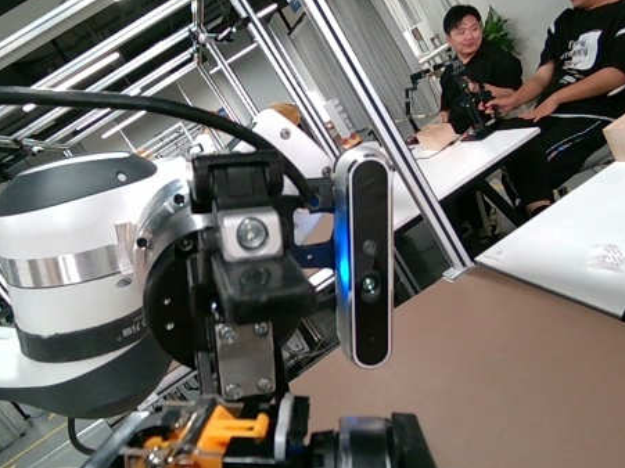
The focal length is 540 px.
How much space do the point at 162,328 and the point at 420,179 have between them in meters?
1.08

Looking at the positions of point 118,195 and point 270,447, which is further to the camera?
point 118,195

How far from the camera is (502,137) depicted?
219.1 cm

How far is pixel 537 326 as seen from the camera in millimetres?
970

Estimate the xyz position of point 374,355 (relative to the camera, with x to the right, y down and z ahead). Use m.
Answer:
(0.029, 0.056, 0.246)

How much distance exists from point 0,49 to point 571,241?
1703 millimetres

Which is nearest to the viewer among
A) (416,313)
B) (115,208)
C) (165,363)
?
(115,208)

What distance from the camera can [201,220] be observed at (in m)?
0.21

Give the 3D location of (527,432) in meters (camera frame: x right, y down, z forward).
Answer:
(0.308, 0.286, 0.762)

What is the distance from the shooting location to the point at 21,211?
300 mm

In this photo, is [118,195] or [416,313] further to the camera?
[416,313]

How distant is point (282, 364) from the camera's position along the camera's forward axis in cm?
22.9

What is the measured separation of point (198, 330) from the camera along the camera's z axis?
0.23 metres

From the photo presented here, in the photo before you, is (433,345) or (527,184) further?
(527,184)

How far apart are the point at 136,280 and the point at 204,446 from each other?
0.20 m

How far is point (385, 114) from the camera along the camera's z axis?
1.21m

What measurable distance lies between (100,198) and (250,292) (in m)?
0.17

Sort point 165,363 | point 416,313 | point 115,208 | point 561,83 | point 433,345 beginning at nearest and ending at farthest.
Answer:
point 115,208, point 165,363, point 433,345, point 416,313, point 561,83

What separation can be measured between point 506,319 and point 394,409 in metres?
0.28

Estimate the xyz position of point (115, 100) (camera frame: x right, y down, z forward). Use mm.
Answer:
(-81, -55, 219)

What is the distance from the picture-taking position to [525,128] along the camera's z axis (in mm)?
2133

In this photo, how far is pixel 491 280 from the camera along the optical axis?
1205mm

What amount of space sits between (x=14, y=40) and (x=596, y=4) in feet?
7.93
